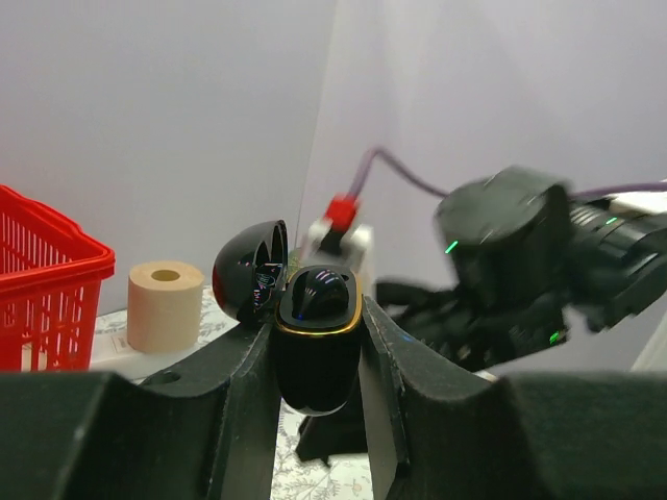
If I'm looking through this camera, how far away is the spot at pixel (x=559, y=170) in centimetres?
roughly 70.1 centimetres
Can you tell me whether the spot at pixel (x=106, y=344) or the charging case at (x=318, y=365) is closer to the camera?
the charging case at (x=318, y=365)
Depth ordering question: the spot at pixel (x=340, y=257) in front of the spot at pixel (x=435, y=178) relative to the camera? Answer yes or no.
yes
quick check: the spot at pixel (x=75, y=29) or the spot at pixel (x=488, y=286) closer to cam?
the spot at pixel (x=488, y=286)
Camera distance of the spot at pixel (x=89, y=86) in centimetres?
roughly 63.6 centimetres
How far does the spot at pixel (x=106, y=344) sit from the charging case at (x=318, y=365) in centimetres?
roughly 59.5 centimetres
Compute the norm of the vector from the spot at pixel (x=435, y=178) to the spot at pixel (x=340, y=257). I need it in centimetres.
roughly 65.1 centimetres
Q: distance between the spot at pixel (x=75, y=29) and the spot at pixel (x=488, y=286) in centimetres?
roughly 68.9 centimetres
